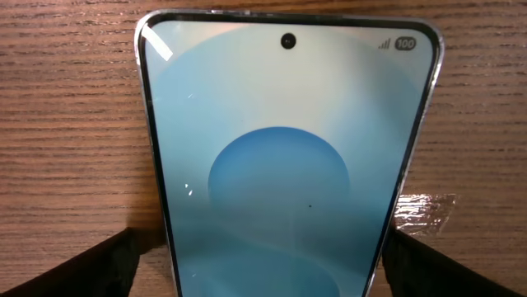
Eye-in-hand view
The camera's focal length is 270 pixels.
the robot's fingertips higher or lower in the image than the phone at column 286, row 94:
lower
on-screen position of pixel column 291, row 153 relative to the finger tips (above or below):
above
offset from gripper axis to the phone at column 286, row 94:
right by 6 mm, up by 55 mm
